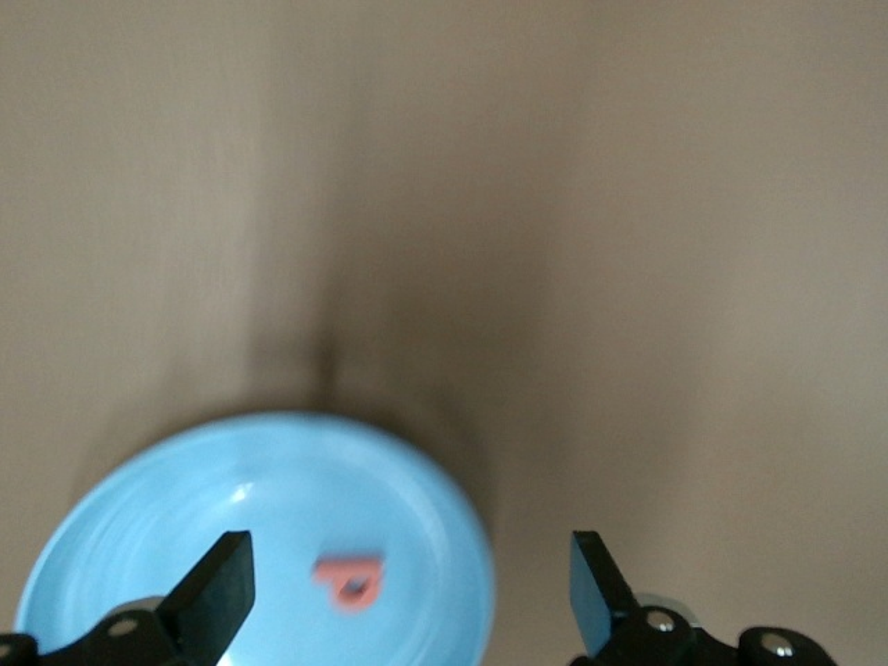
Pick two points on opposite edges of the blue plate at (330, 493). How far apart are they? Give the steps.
Physical size: about 17.9 cm
Edges: (52, 539), (484, 539)
Apparent size = 484 - 52 = 432 px
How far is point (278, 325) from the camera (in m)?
0.237
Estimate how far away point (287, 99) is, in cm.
22.3
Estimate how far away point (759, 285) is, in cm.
28.7
